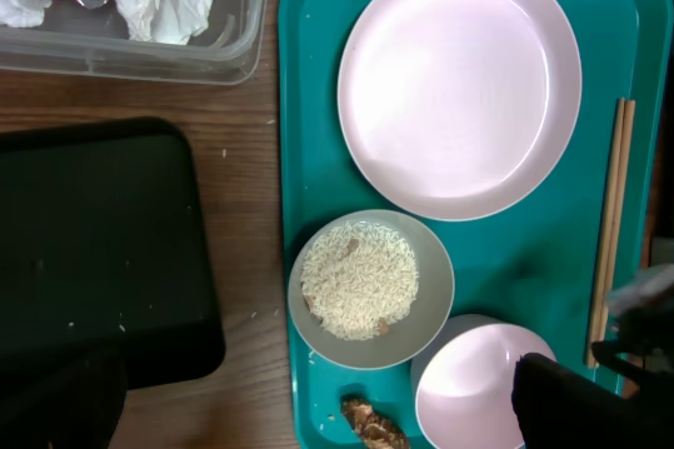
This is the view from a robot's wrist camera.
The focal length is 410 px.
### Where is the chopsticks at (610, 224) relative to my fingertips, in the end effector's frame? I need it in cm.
Shift 25.0 cm right, 8.0 cm down and 24.2 cm forward.

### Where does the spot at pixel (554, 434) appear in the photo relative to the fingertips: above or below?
The spot at pixel (554, 434) appears below the fingertips in the photo.

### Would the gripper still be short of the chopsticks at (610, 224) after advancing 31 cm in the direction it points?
No.

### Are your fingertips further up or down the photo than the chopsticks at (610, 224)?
The fingertips are further down in the photo.

